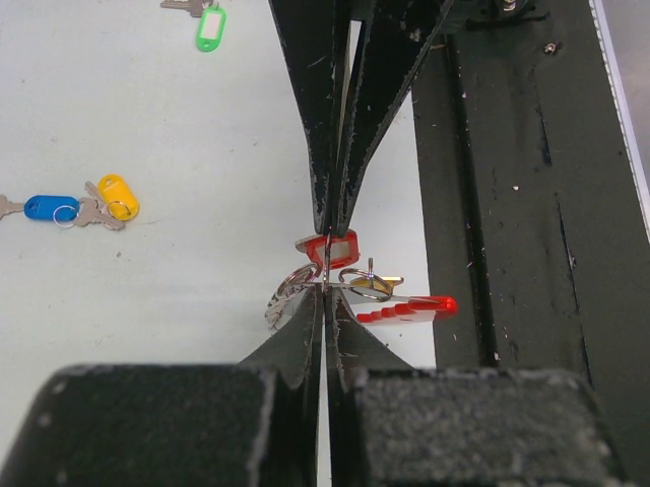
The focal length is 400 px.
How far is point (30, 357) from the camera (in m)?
0.305
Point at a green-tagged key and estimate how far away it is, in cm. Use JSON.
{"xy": [213, 19], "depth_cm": 37.1}
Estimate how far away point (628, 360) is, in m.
0.269
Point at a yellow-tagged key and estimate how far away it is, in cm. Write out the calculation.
Position in the image: (120, 200)
Endpoints: (107, 204), (130, 190)
Apparent size = √((130 − 107)² + (204 − 190)²) = 27 px
Physical size ≈ 2.2 cm
Distance from the camera = focal length × physical size / apparent size = 400 × 2.2 / 27 = 32.6 cm
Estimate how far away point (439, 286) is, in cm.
30.0
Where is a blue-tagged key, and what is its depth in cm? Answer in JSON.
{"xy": [42, 207], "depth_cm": 33.1}
